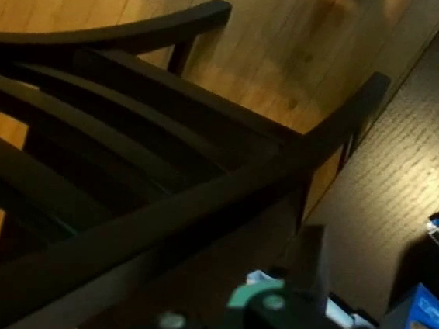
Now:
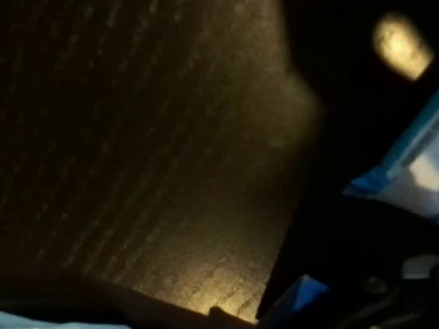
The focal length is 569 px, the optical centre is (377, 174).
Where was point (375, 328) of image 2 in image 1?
on the gripper
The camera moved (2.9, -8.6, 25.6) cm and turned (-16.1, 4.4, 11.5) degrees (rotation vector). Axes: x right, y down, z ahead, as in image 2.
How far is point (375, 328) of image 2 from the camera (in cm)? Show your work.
Same point in image 1: it moves with the camera, so can't triangulate
Depth by eye ~ 11.0 cm
